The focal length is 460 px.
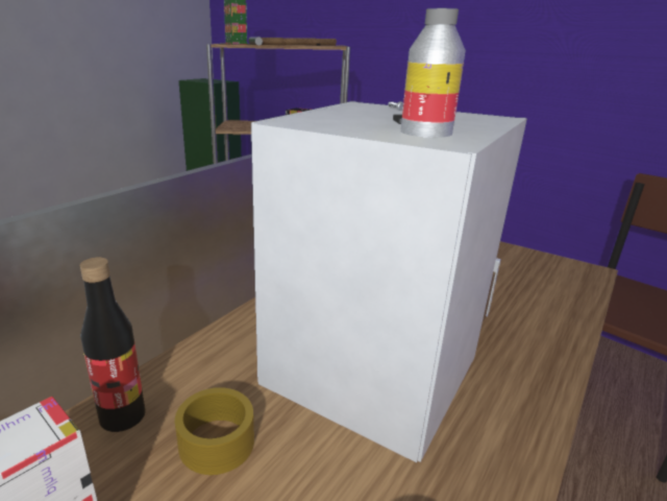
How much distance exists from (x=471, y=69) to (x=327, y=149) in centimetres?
216.2

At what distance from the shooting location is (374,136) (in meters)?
0.479

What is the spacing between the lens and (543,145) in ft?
7.363

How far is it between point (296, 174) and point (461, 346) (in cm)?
31.5

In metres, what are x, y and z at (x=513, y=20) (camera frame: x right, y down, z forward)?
(0.816, -1.049, 2.181)

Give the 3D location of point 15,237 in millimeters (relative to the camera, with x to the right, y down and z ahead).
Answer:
(-448, -18, 616)

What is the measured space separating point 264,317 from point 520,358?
437 mm

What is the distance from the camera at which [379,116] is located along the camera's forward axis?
60.1 cm

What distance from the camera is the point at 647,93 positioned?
1929mm

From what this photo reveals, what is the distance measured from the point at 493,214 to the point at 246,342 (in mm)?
439

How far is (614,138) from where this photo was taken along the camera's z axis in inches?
80.57

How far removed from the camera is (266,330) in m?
0.633

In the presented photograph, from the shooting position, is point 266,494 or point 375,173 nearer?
point 375,173

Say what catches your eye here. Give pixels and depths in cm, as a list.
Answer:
- bottle (434, 76): 45.8 cm

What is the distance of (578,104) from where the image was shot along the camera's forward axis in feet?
6.889

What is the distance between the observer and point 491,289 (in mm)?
847

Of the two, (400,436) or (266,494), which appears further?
(400,436)
